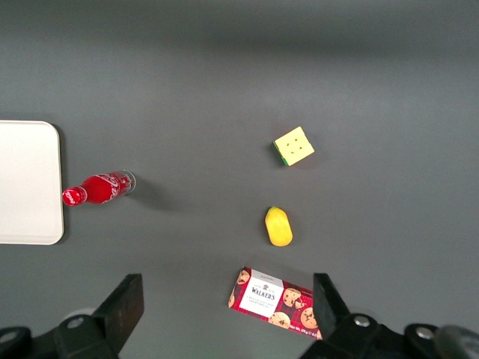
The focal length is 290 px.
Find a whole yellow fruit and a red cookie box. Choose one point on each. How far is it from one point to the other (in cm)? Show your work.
Whole yellow fruit: pixel (278, 227), depth ≈ 58.3 cm
Red cookie box: pixel (268, 298), depth ≈ 60.8 cm
Offset in the image plane ≈ 15.6 cm
Depth offset = 60.8 - 58.3 = 2.5 cm
Straight-line distance = √(offset in the image plane² + depth offset²) = √(15.6² + 2.5²) = 15.8 cm
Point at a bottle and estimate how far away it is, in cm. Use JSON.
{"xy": [99, 188], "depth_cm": 49.3}
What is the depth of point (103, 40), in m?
0.594
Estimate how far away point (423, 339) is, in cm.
8.4
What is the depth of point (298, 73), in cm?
59.9
